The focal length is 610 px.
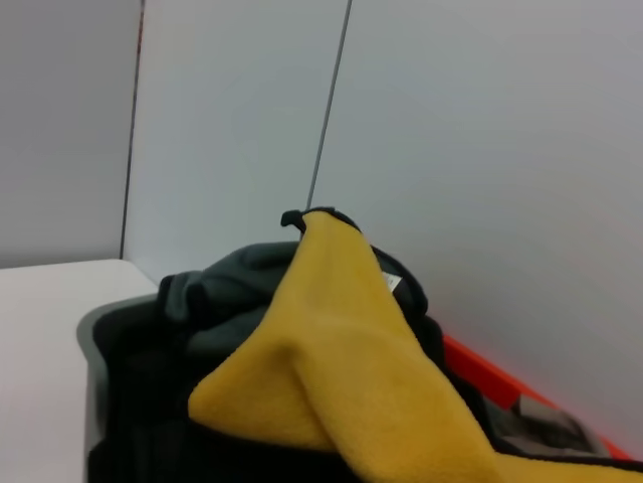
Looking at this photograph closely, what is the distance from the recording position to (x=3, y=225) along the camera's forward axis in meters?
0.81

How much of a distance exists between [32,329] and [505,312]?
0.55 meters

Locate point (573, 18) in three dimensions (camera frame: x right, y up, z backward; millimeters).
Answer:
(162, 148, -406)

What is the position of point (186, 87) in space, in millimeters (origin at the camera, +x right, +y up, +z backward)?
(-176, 194, -759)

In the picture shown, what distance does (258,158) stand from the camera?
673 millimetres

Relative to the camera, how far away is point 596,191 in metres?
0.41

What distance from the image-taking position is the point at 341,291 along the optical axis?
13.84 inches

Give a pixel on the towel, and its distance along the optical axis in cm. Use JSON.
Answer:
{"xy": [342, 371], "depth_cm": 30.2}

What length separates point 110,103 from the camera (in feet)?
2.73

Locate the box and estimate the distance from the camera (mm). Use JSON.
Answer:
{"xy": [95, 332], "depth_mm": 399}

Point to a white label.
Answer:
[391,283]

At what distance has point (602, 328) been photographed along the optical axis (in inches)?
16.18

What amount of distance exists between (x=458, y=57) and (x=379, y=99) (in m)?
0.09

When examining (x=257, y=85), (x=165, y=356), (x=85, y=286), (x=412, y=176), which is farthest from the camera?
(x=85, y=286)

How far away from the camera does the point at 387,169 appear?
0.53 meters

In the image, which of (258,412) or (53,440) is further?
(53,440)

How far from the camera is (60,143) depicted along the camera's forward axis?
0.81 m

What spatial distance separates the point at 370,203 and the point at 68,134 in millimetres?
477

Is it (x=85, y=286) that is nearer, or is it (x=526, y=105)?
(x=526, y=105)

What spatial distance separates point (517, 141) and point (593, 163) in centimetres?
5.7

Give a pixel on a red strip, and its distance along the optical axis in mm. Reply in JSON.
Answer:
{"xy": [491, 378], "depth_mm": 465}
